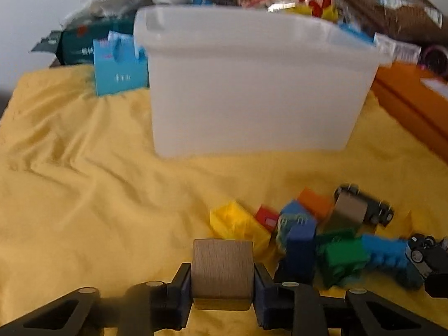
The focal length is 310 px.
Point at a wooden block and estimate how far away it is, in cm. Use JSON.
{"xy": [222, 269], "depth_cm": 14.1}
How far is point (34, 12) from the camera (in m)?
0.556
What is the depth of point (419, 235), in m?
0.204
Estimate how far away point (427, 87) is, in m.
0.400
